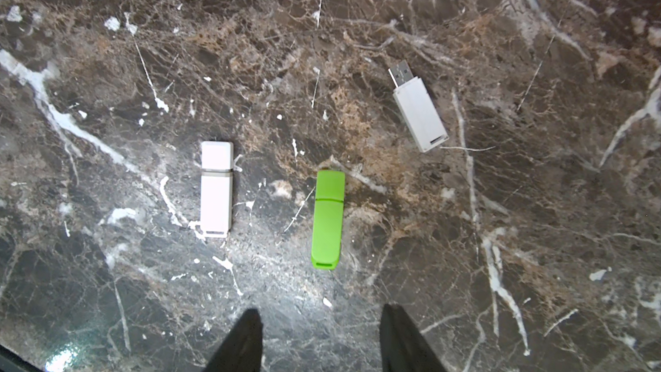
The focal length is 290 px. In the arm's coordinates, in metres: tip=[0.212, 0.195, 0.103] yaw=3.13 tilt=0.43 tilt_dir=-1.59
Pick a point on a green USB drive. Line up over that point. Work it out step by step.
Green USB drive: pixel (328, 217)
Where the gripper would land: (323, 240)
Offset right in the image: about 0.003 m
Offset up in the image: about 0.014 m
Image right, in the arm's axes = (cos(yaw), sin(yaw)) = (cos(3.13), sin(3.13)) = (-1.000, 0.012)
Image up, in the arm's axes = (-sin(yaw), cos(yaw)) = (-0.012, -1.000)
Move = offset right * image right + offset up * image up = 0.003 * (-1.000, 0.012) + 0.014 * (-0.012, -1.000) = (-0.003, -0.014) m
Target = tip + move = (0.212, 0.195) + (-0.003, -0.014) = (0.209, 0.181) m
Distance to move = sqrt((-0.003)^2 + (-0.014)^2) = 0.014 m
Lined up before the move (within 0.02 m)? 0.014 < 0.02, so yes
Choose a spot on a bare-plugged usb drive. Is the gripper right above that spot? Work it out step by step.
Bare-plugged usb drive: pixel (413, 100)
Where the gripper would land: (323, 240)
Offset right in the image: about 0.054 m
Offset up in the image: about 0.083 m
Image right, in the arm's axes = (cos(yaw), sin(yaw)) = (cos(3.13), sin(3.13)) = (-1.000, 0.012)
Image up, in the arm's axes = (-sin(yaw), cos(yaw)) = (-0.012, -1.000)
Move = offset right * image right + offset up * image up = 0.054 * (-1.000, 0.012) + 0.083 * (-0.012, -1.000) = (-0.055, -0.082) m
Target = tip + move = (0.212, 0.195) + (-0.055, -0.082) = (0.157, 0.113) m
Distance to move = sqrt((-0.055)^2 + (-0.082)^2) = 0.099 m
Lined up (within 0.02 m)? 0.099 >= 0.02, so no
